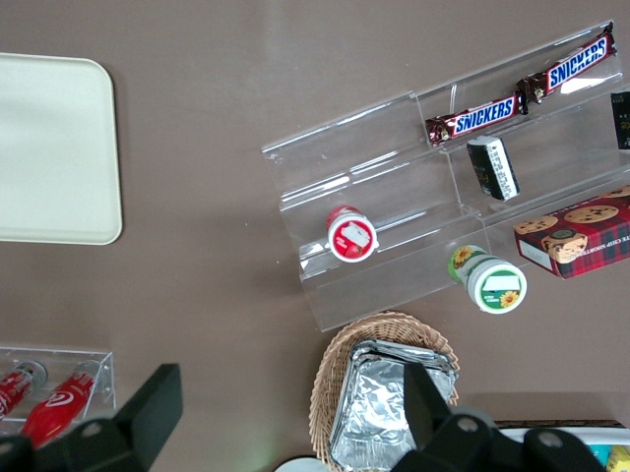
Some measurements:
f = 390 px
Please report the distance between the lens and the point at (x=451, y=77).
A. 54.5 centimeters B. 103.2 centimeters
A
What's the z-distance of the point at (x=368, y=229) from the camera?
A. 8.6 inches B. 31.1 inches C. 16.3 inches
C
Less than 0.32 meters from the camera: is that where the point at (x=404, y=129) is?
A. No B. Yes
A
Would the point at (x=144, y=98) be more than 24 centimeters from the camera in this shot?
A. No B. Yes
B
